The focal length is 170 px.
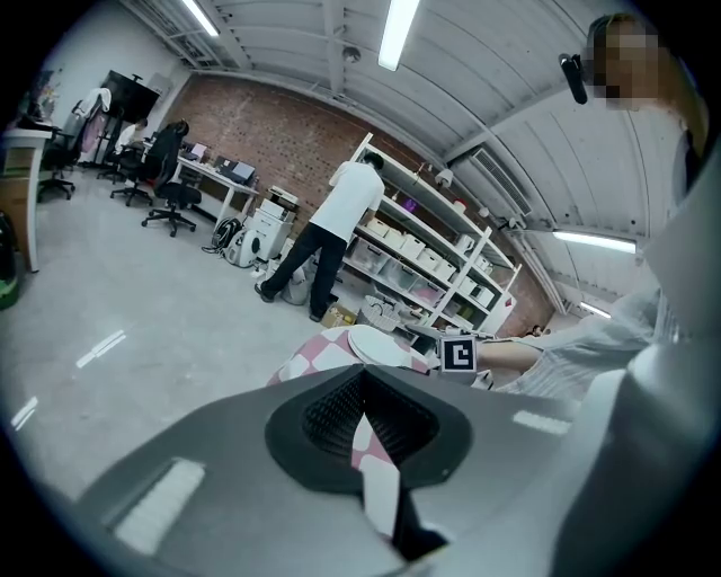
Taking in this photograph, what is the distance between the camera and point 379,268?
1951 mm

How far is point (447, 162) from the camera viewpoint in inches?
85.42

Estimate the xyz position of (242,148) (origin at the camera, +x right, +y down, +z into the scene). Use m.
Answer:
(-1.820, -2.068, 1.851)

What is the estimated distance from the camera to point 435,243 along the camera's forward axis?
234.8 cm

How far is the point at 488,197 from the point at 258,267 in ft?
10.998

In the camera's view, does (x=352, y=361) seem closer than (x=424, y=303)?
Yes

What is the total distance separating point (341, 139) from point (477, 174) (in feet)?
6.465

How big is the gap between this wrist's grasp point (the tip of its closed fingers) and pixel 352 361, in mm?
245

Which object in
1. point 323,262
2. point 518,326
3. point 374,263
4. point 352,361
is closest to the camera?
point 352,361

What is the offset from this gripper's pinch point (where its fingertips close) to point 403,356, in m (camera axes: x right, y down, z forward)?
(0.109, 0.154, 0.348)

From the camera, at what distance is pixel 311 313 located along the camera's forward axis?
1.572 meters

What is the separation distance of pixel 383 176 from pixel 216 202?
8.450ft

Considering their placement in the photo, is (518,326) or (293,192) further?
(518,326)

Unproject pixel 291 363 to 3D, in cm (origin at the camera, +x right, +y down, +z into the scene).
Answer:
(-11.4, 12.6, 24.6)

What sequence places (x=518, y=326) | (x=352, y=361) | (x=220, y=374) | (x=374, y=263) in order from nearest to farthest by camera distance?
(x=352, y=361), (x=220, y=374), (x=374, y=263), (x=518, y=326)

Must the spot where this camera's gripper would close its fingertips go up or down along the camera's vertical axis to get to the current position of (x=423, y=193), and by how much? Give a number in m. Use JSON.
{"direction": "up", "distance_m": 1.212}

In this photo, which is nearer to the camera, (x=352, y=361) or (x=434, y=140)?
(x=352, y=361)

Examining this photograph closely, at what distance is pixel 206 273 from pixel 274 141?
7.040ft

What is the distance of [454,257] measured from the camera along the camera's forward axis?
232.8 cm

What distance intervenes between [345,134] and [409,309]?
8.665ft

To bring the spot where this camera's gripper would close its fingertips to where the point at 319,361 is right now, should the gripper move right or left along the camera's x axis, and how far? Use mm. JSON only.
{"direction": "left", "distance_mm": 85}

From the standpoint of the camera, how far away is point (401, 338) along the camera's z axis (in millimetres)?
2259

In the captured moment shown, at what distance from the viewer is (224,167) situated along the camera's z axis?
1.796m

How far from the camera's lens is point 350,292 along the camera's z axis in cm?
236.3

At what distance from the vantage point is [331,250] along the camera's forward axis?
139.0cm

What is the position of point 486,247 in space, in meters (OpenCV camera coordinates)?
(1.878, -0.562, 2.243)

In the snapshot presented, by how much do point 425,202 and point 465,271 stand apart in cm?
111.2
